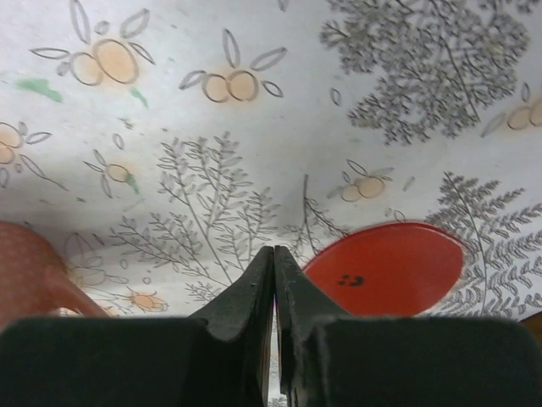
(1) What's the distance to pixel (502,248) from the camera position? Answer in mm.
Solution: 162 mm
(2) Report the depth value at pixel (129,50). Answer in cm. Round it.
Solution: 10 cm
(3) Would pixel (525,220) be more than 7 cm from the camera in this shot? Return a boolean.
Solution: True
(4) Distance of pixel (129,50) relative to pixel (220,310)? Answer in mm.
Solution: 76 mm
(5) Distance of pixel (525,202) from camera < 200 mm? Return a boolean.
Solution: True
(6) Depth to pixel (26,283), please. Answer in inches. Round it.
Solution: 6 in
